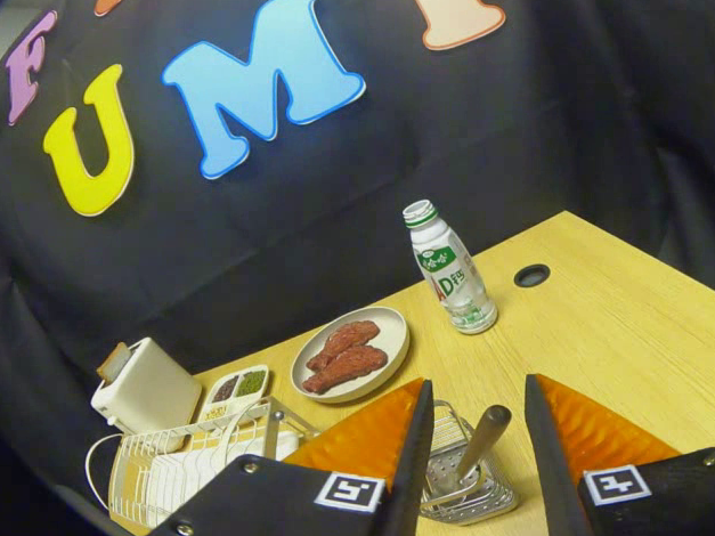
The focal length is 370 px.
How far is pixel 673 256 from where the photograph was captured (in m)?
0.58

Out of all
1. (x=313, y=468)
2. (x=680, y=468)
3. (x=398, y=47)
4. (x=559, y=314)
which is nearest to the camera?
(x=680, y=468)

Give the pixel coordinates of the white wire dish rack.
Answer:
[177,465]

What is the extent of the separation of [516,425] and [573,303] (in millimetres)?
189

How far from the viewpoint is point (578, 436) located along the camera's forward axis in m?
0.09

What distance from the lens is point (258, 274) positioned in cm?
73.7

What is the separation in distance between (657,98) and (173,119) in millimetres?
918

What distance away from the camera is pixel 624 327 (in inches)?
12.10

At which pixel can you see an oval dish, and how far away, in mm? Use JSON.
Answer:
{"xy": [386, 334], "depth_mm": 554}

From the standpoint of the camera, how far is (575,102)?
1.772ft

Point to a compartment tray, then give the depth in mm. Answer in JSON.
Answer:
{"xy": [236, 391], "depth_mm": 616}

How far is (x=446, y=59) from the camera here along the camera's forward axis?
53.8 centimetres

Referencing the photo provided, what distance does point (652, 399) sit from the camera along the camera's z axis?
0.733 feet

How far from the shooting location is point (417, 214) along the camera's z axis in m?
0.39

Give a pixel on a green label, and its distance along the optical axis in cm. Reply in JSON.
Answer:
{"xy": [451, 268], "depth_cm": 39.8}

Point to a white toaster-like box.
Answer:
(143,388)

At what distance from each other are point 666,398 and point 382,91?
63.8 cm

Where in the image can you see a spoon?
(478, 443)

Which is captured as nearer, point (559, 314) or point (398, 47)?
point (559, 314)

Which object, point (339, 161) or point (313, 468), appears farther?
point (339, 161)

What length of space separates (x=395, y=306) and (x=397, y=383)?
19.6cm

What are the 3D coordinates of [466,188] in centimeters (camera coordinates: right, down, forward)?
(19.1, -16.2, 63.0)

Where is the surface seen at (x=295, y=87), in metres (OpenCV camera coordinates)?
(-0.133, -0.353, 0.590)
